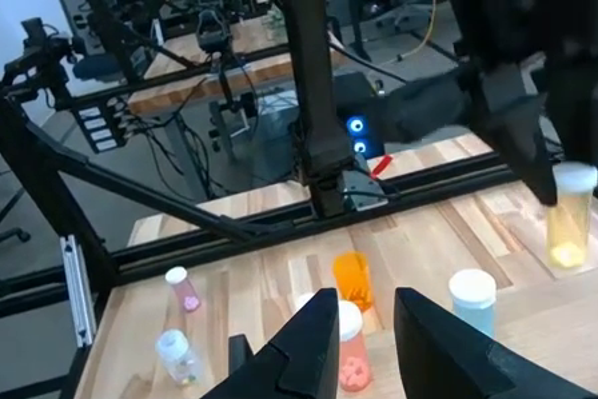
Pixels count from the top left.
### If the yellow medicine bottle @ [566, 212] were pushed a little toward the left edge of the frame, would it get farther from the centre?
Options: no | yes
no

### Cropping slivers off the image's upper edge, which object is lost sooner, the pink bottle @ [353, 350] or the yellow medicine bottle @ [566, 212]?
Options: the yellow medicine bottle | the pink bottle
the yellow medicine bottle

### Put a dot at the midpoint of the yellow medicine bottle @ [566, 212] and the pink bottle @ [353, 350]: is the pink bottle @ [353, 350] to the dot's left or right?
Options: right | left
left

